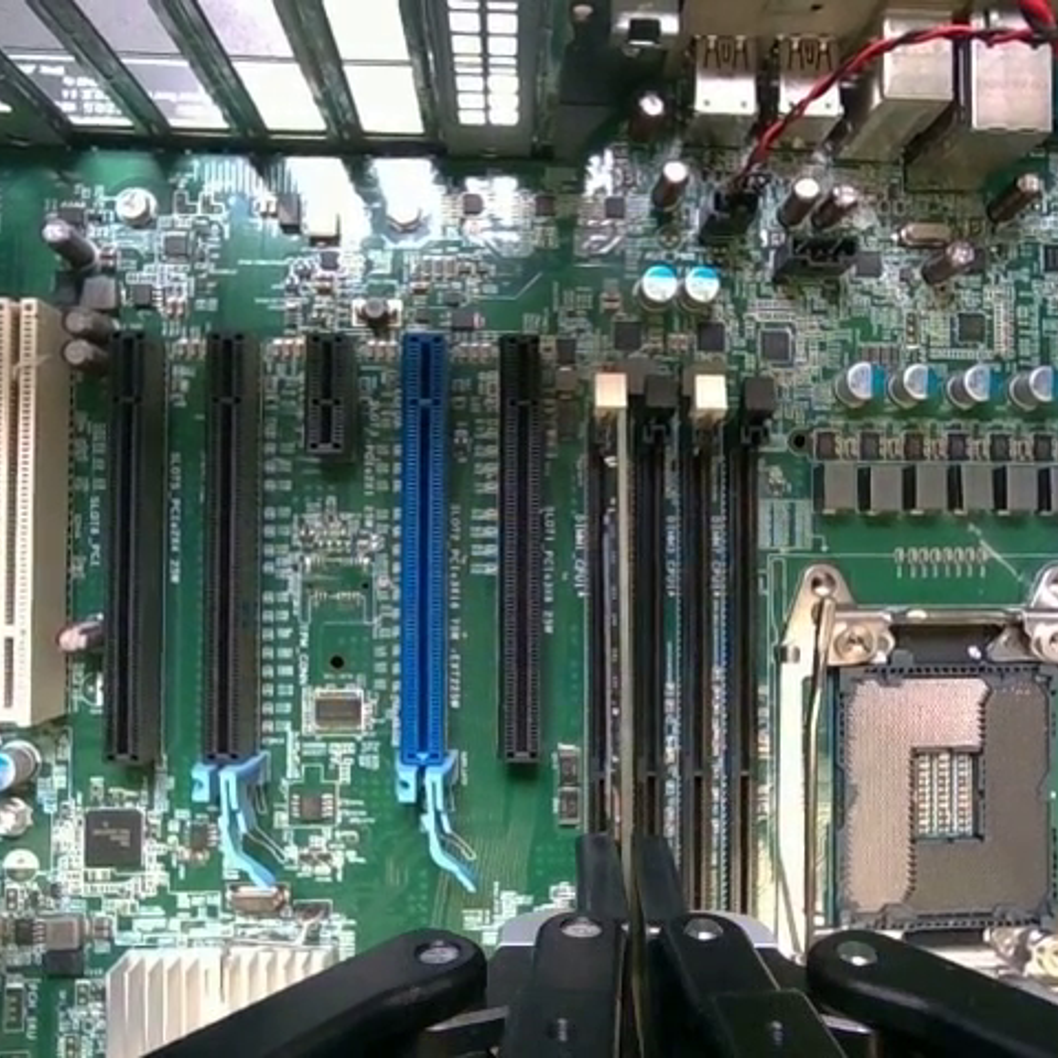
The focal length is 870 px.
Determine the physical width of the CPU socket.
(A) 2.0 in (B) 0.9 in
A
